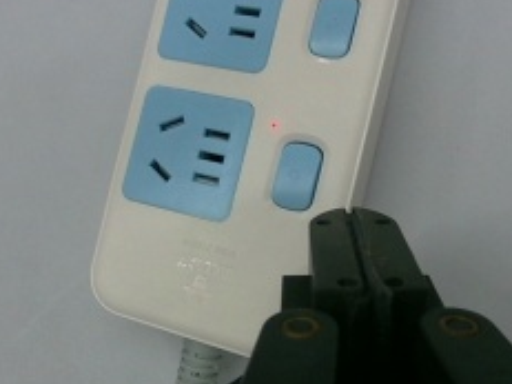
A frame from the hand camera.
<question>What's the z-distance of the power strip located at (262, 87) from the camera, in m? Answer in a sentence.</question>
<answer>The estimated depth of the power strip located at (262, 87) from the camera is 0.132 metres.</answer>
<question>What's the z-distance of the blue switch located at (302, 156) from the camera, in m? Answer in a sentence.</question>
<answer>The estimated depth of the blue switch located at (302, 156) from the camera is 0.129 metres.</answer>
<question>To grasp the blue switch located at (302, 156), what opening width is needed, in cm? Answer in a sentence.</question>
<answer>A grasp on the blue switch located at (302, 156) requires a jaw opening of about 1.1 centimetres.</answer>
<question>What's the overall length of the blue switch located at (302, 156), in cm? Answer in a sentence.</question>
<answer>End to end, the blue switch located at (302, 156) spans about 1.8 centimetres.</answer>
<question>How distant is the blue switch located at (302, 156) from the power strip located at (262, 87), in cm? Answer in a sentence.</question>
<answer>The actual distance between the power strip located at (262, 87) and the blue switch located at (302, 156) is close to 2.3 centimetres.</answer>
